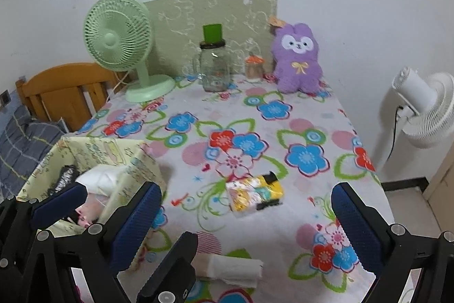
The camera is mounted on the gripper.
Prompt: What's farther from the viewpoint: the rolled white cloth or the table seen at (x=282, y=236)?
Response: the table

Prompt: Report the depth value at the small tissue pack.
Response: 28.0 centimeters

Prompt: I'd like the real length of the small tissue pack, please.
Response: 7.5 centimeters

